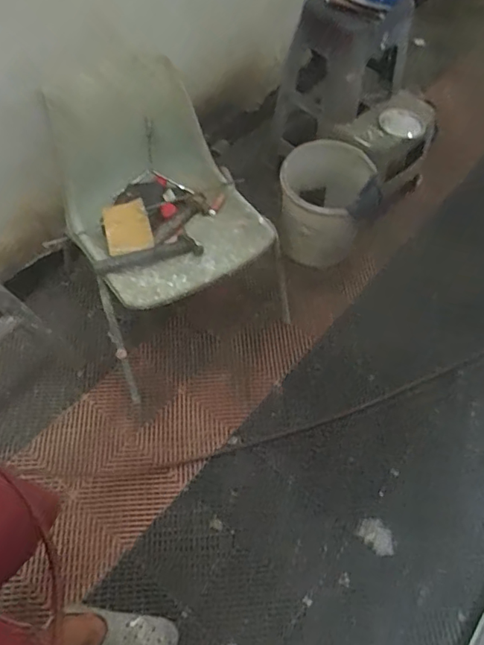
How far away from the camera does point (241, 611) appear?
46.55 inches

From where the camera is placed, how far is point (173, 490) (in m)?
1.334

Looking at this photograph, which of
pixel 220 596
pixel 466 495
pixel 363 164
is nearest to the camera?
pixel 220 596

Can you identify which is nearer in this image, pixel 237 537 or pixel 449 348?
pixel 237 537

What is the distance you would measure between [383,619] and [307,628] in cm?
17.5

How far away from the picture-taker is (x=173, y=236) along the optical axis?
136.6 centimetres

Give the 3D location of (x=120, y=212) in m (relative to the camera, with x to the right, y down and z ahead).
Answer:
(-0.314, -0.283, 1.307)

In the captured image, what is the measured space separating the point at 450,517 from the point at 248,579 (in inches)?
21.73

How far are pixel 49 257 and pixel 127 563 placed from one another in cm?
102.2

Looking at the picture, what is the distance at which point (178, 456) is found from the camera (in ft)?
4.582

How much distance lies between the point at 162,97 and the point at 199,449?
94.7 cm

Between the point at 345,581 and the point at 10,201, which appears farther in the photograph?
the point at 10,201

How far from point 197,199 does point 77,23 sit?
0.509 m

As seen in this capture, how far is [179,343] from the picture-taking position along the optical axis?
155.4cm

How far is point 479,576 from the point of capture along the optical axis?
1223 millimetres

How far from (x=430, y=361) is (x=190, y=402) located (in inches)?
28.99

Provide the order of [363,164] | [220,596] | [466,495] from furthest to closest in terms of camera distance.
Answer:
[363,164] > [466,495] > [220,596]

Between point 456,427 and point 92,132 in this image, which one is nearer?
point 92,132

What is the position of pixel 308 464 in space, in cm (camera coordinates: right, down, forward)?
(18.3, 39.0, 139.3)

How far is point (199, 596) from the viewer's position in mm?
1196

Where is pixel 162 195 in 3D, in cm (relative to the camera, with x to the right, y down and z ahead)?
(-22.4, -35.9, 143.3)

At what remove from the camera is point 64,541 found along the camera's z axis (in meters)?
1.255

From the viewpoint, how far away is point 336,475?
1.383 metres
